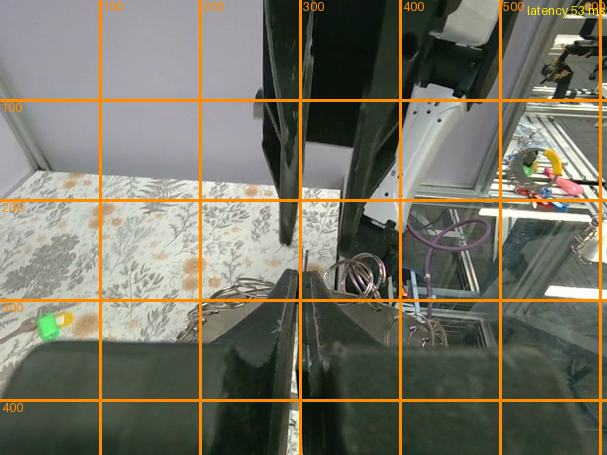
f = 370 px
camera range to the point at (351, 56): 16.3 centimeters
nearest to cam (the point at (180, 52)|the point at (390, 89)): the point at (390, 89)
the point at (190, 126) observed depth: 78.8 centimeters
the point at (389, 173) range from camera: 48.6 centimeters
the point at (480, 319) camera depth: 56.3 centimeters
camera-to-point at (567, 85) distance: 106.8 centimeters
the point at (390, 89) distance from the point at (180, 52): 67.6 centimeters
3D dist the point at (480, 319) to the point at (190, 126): 66.9 centimeters
